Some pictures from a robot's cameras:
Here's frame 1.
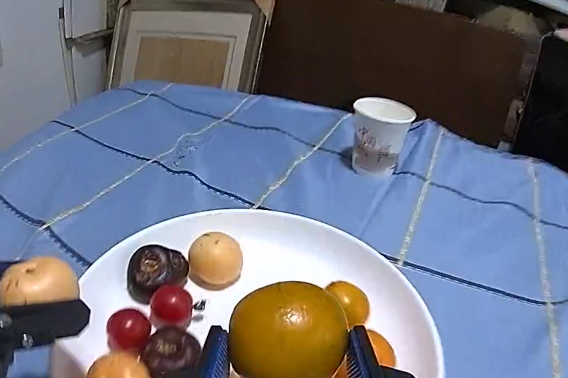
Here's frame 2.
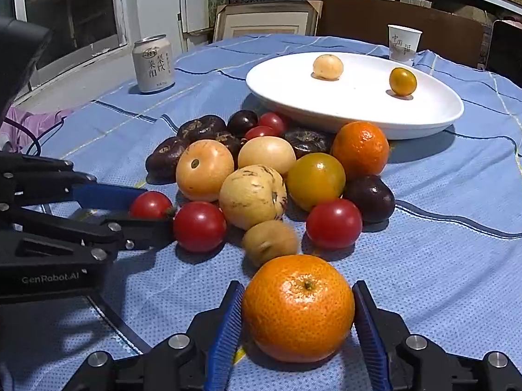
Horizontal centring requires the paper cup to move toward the left.
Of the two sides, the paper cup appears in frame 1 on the right.
